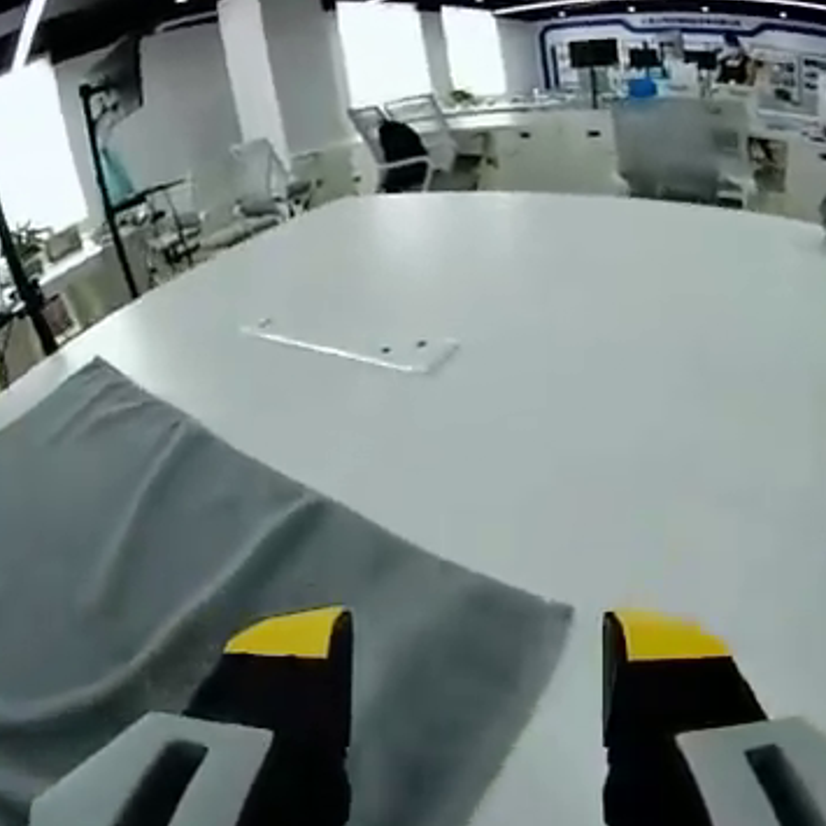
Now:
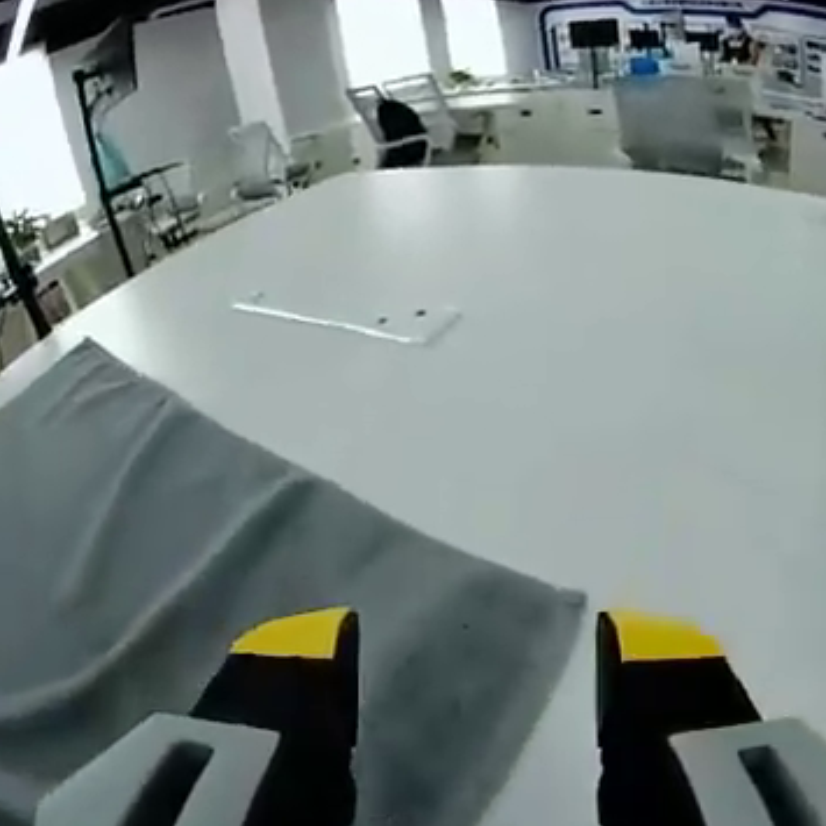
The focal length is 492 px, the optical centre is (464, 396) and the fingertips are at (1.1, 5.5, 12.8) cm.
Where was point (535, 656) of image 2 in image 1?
[528, 663]
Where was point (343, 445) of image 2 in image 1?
[349, 469]
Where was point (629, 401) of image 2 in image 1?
[616, 429]
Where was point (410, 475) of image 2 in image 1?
[413, 498]
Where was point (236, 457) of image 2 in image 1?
[251, 478]
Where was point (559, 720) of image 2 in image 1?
[555, 721]
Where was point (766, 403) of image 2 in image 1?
[746, 430]
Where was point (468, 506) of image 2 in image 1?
[466, 526]
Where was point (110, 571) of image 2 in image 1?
[130, 585]
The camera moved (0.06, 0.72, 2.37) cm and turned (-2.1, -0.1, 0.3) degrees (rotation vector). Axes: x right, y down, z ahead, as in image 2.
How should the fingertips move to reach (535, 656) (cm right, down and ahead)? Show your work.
Match in image 1: (528, 663)
Lens distortion: too large to triangulate
Depth by eye ≈ 17.5 cm
Right of the camera ≈ 2.8 cm
Down from the camera ≈ 10.4 cm
From the fingertips = (right, down, depth) − fingertips = (2.8, 10.4, 17.5) − (1.1, 5.5, 12.8) = (1.7, 4.9, 4.7) cm
Would the fingertips close on that exact spot? no
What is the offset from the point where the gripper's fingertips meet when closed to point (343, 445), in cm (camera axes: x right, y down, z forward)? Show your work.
Match in image 1: (349, 469)
Lens distortion: small
With the camera's turn undone = (349, 469) rotated by (2.1, 0.1, -0.3) degrees = (351, 451)
Disparity in x = 351 − 343 = 8 px, too small to triangulate
Depth by eye ≈ 29.5 cm
Right of the camera ≈ -7.5 cm
Down from the camera ≈ 3.0 cm
From the fingertips = (right, down, depth) − fingertips = (-7.5, 3.0, 29.5) − (1.1, 5.5, 12.8) = (-8.6, -2.5, 16.7) cm
Would the fingertips close on that exact spot? no
